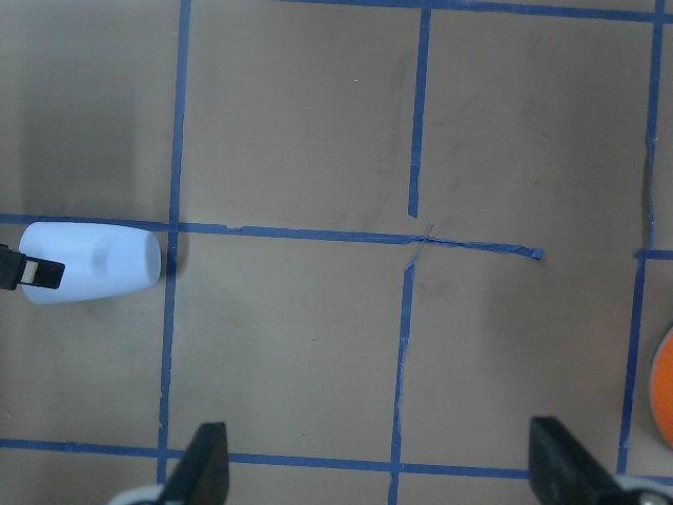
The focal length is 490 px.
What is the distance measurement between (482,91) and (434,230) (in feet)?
0.49

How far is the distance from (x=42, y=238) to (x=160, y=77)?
0.19 m

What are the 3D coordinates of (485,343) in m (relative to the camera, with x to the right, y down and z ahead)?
(0.152, 0.092, 0.506)

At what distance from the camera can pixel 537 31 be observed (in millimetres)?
489

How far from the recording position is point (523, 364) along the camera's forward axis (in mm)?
507

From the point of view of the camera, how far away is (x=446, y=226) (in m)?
0.50

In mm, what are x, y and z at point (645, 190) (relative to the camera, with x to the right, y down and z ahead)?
(314, -65, 497)

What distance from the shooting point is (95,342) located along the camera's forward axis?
1.662 ft

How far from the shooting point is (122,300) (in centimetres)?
50.5

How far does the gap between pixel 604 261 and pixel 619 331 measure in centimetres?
7.6

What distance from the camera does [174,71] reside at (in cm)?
49.2

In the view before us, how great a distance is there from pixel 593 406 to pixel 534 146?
27.7cm

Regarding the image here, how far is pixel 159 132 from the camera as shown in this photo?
1.626 feet

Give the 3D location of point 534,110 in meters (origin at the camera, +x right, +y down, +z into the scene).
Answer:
(0.199, -0.145, 0.493)

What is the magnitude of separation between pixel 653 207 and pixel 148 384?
55.1cm

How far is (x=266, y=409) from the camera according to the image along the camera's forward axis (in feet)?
1.67

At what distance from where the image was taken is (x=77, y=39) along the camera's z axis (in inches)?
19.32

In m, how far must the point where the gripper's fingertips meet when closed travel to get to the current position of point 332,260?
0.34

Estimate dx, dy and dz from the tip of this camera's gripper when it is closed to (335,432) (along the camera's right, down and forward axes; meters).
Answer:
(-0.014, 0.129, 0.350)

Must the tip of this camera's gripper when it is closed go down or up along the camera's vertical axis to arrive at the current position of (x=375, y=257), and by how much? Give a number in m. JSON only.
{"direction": "up", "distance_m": 0.055}

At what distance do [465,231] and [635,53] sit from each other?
24.8 cm

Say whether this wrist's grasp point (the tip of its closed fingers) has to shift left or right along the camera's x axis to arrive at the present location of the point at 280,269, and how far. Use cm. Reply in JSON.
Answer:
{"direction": "left", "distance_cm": 7.1}
